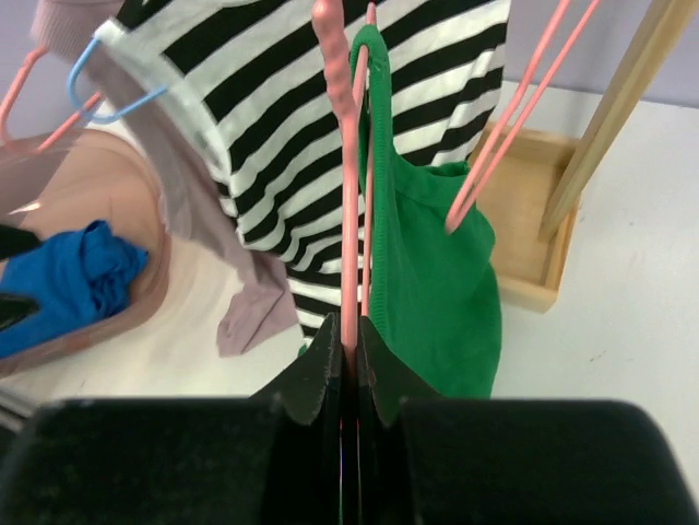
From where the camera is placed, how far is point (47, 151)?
65.4 cm

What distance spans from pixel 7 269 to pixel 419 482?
2.479ft

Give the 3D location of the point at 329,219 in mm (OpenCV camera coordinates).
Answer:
(-27, -52, 468)

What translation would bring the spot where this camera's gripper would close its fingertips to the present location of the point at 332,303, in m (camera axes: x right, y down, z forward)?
(-0.025, 0.026, 0.393)

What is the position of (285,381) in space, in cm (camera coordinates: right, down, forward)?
(-1.4, 2.3, 8.8)

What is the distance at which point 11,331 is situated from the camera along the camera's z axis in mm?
573

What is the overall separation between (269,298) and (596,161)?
15.99 inches

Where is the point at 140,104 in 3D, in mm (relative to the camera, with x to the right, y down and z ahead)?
(-142, -108, 282)

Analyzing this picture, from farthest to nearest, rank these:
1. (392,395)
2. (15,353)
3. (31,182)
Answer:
(31,182)
(15,353)
(392,395)

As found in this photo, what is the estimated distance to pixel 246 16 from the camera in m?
0.279

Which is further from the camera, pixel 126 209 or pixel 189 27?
pixel 126 209

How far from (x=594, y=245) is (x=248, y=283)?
0.469 meters

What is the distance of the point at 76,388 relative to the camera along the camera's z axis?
60.7cm

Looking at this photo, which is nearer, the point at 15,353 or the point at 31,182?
the point at 15,353

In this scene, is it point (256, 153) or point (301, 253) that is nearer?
point (256, 153)

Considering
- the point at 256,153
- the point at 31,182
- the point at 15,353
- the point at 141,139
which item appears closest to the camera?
the point at 141,139

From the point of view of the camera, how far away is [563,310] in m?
0.541

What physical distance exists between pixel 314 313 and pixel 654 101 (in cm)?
59.3

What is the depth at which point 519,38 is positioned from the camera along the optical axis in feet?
2.027

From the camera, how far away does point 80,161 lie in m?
0.676

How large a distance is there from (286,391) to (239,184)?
30.8 centimetres

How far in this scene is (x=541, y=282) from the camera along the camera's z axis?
0.535m

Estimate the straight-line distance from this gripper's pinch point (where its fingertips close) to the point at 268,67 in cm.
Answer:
24.0

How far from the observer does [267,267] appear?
21.67 inches

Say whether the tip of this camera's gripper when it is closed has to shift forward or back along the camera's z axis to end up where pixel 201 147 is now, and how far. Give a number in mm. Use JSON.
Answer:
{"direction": "forward", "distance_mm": 177}

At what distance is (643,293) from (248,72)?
0.525 metres

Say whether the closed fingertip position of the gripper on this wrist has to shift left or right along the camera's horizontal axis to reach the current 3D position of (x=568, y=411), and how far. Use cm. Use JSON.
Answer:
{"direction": "right", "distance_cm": 1.9}
